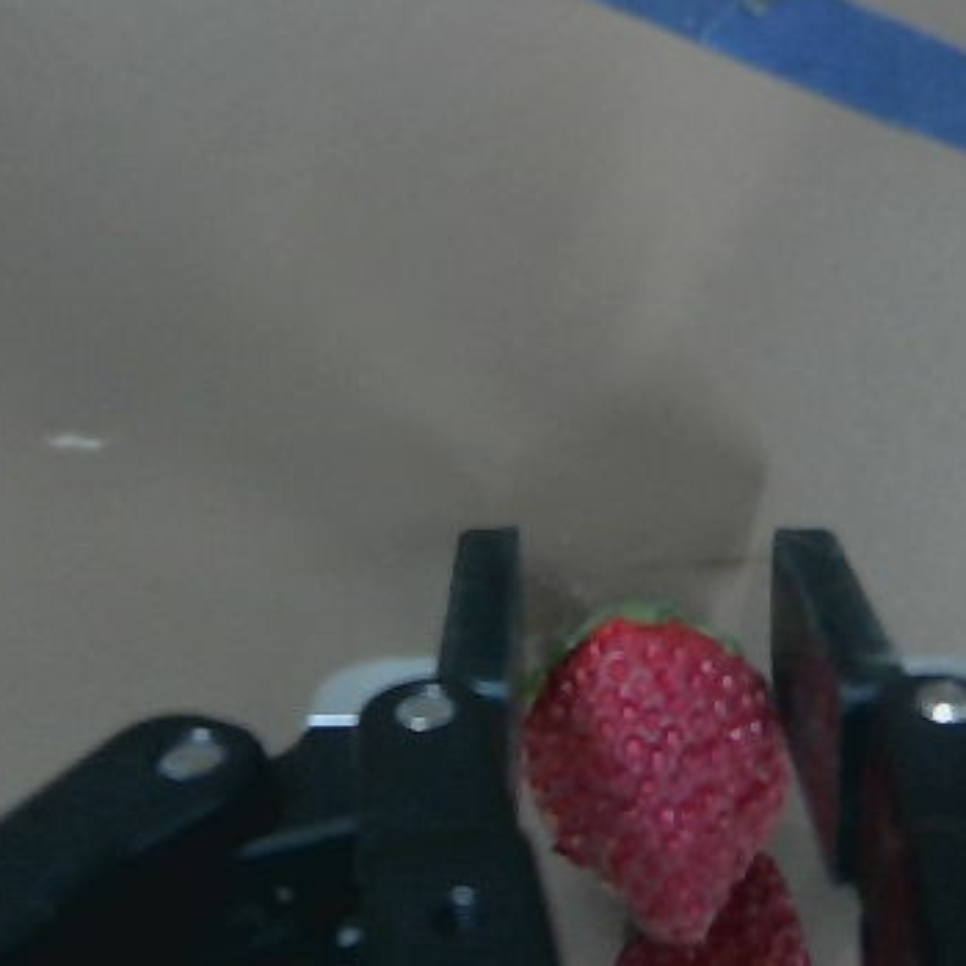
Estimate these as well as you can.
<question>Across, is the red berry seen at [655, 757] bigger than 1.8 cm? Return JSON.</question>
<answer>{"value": true}</answer>
